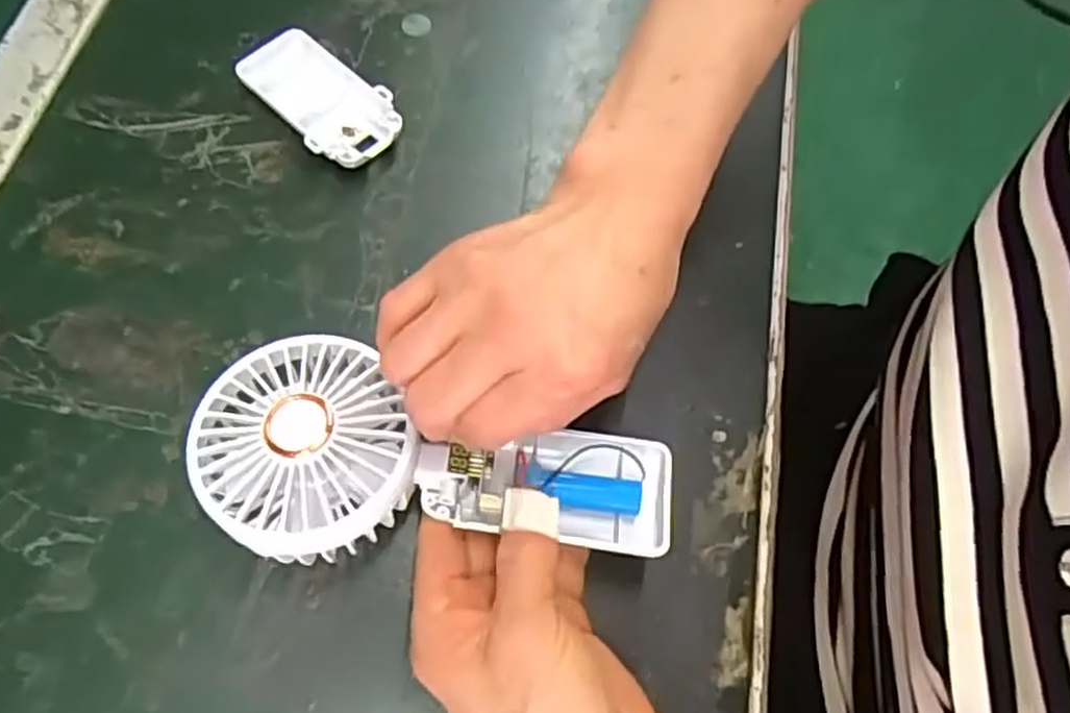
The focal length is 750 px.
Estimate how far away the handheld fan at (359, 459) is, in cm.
28.7
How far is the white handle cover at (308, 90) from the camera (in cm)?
40.1
